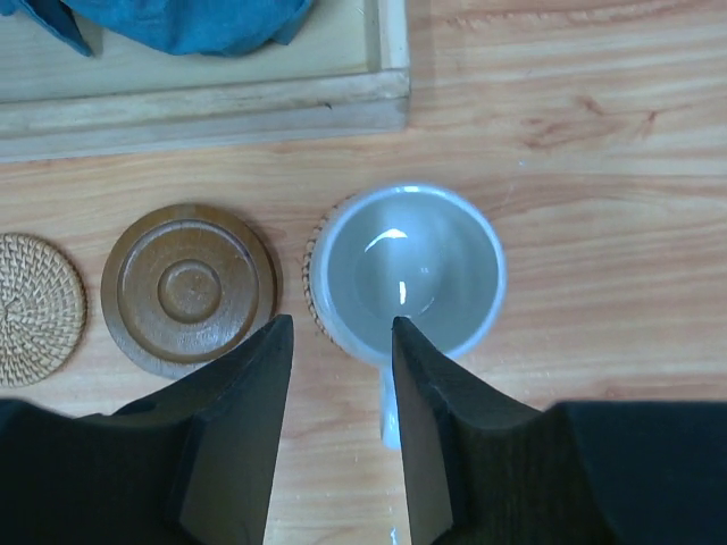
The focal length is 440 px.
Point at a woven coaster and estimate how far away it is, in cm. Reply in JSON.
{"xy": [41, 288], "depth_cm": 27.8}
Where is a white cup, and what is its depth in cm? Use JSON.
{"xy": [407, 250], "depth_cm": 26.8}
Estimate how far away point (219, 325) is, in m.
0.27
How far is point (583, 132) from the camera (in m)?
0.28
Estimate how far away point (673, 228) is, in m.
0.28
